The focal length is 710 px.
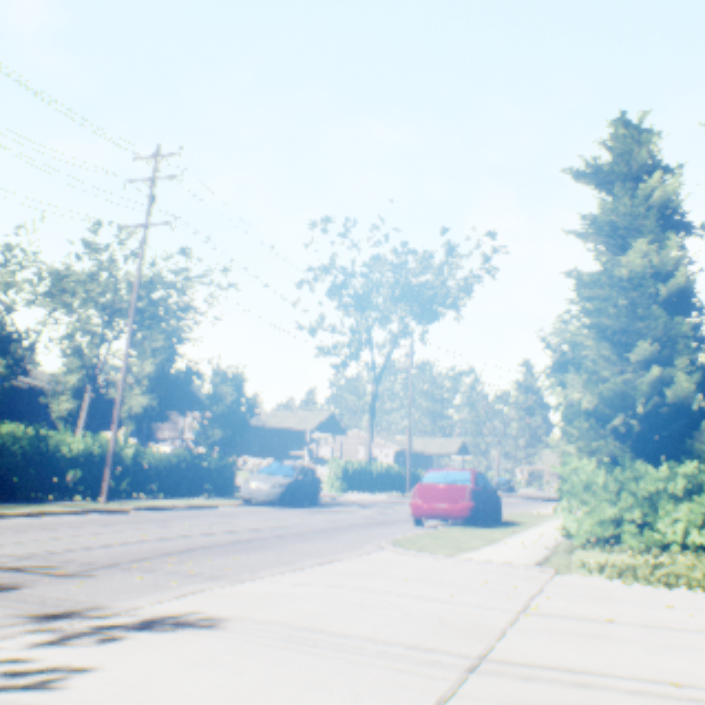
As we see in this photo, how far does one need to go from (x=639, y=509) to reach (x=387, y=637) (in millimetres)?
12044

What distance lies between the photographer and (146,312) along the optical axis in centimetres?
3049

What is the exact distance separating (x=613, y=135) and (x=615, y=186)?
1709 millimetres

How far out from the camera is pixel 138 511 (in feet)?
70.9

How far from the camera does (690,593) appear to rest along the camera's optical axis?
1023 cm

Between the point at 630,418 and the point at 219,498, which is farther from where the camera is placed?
the point at 219,498

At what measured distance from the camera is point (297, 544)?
14.0 metres

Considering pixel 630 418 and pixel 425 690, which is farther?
pixel 630 418

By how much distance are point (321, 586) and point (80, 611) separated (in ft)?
9.14

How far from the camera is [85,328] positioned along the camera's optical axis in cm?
2851

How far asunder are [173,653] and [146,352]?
34825 mm

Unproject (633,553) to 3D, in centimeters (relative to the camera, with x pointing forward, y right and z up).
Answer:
(1517, 575, -396)

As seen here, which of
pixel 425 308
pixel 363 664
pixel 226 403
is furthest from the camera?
pixel 425 308

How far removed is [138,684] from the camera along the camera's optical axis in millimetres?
4697

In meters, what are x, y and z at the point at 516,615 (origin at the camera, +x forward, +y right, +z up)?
(7.89, 1.72, -2.66)

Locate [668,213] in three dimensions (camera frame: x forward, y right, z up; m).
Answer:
(19.98, 9.21, 4.13)

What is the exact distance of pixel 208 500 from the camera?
27.8 metres

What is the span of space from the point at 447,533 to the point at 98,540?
7898 millimetres

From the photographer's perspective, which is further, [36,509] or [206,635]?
[36,509]

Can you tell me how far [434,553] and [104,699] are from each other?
29.3ft

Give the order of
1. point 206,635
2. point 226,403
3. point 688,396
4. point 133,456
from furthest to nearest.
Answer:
point 226,403 → point 133,456 → point 688,396 → point 206,635

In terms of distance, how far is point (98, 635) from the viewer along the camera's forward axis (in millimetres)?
6041

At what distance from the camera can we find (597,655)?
634 centimetres
